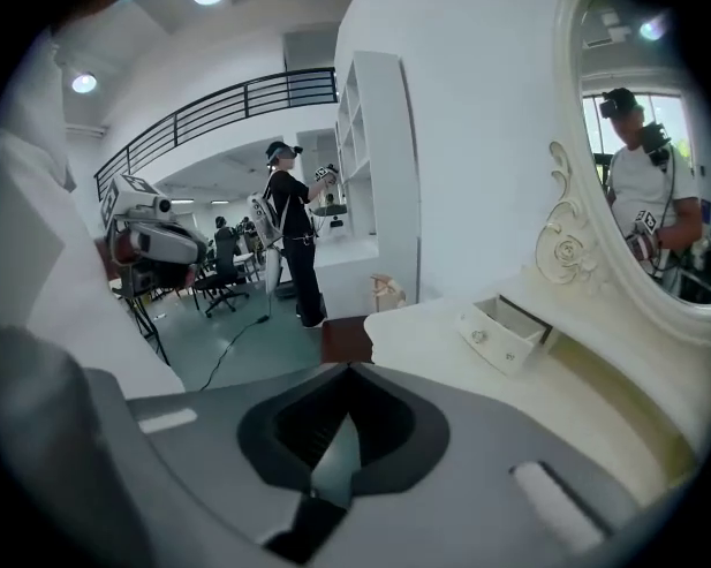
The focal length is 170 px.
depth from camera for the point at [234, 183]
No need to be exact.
3.8 m
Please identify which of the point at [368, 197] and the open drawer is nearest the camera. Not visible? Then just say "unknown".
the open drawer
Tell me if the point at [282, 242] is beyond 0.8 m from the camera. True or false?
true
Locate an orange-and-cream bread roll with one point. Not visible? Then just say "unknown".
unknown
